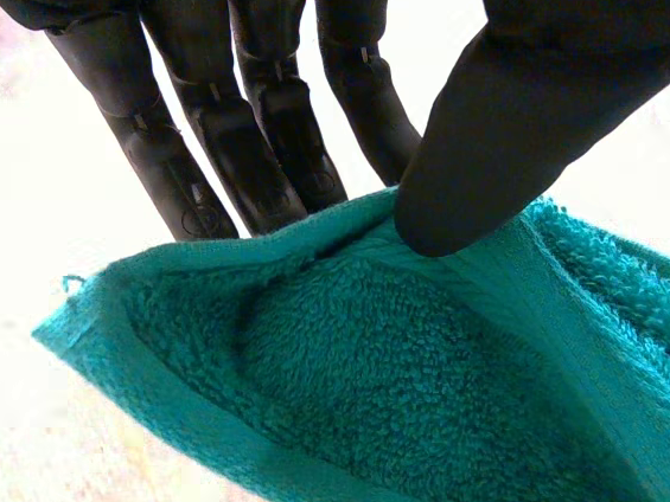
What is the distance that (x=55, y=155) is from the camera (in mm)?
786

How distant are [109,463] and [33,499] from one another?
0.09 m

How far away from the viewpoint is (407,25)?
975 mm

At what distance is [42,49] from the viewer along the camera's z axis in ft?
2.92

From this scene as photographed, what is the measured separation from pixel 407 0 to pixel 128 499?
104.5cm

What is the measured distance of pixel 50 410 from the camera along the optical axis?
0.61 metres

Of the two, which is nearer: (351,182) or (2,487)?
(2,487)

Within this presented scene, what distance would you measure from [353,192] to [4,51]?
0.72 m

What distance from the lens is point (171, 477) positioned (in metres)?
0.58

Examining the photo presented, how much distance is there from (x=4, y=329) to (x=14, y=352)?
0.04 metres

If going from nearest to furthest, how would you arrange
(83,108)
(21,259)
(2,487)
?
1. (2,487)
2. (21,259)
3. (83,108)

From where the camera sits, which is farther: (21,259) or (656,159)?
(656,159)

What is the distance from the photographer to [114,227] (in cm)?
73.5

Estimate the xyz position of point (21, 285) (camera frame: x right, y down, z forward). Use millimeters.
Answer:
(-464, 52, 683)

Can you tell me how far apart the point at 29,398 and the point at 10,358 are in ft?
0.22

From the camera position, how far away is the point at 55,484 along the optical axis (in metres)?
0.57

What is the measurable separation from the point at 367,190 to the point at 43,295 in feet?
1.73

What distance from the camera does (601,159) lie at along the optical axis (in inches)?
33.12

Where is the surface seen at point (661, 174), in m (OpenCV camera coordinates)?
(0.585, -0.137, 0.831)

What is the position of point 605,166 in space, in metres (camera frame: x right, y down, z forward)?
(0.486, -0.152, 0.834)

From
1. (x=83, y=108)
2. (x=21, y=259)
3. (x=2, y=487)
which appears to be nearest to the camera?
(x=2, y=487)

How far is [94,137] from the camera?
806 mm

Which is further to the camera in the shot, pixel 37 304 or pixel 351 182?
pixel 351 182
